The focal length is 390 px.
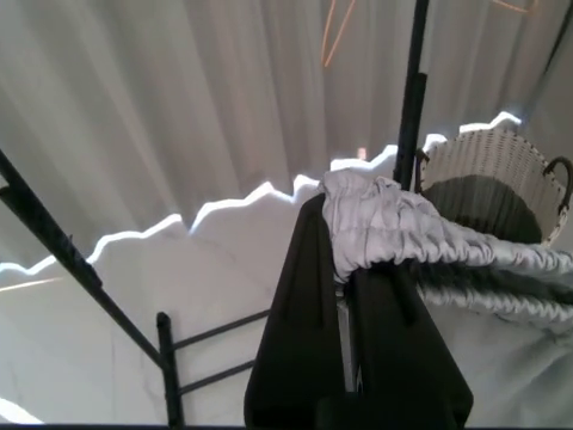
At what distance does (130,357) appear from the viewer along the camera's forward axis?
1.180m

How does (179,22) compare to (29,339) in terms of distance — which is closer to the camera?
(179,22)

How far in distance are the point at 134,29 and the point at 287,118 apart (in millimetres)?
553

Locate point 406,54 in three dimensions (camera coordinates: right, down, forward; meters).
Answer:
(0.433, -0.577, 1.366)

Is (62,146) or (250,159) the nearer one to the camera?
(62,146)

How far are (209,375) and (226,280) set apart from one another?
330 millimetres

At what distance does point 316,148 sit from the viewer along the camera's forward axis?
1503 mm

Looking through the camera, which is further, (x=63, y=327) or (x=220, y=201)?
(x=220, y=201)

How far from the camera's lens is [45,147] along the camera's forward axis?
1.216 meters

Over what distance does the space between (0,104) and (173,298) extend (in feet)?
2.482

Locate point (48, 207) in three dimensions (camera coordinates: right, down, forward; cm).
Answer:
(-79.8, -2.6, 131.6)

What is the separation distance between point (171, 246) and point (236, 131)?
1.631 ft

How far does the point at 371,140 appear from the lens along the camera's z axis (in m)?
1.585

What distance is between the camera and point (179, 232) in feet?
4.990

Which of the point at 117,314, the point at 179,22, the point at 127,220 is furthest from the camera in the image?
the point at 127,220

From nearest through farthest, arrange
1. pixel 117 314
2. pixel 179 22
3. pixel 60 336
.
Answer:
pixel 117 314
pixel 179 22
pixel 60 336

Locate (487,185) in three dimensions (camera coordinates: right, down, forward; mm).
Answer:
(610, -88, 1140)

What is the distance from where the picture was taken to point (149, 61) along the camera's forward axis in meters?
1.145

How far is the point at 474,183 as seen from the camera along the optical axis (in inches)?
45.41

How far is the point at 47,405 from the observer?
1108 mm

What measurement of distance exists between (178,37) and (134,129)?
325 millimetres

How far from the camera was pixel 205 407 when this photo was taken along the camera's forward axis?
1.056 meters

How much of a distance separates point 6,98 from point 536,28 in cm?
184.3
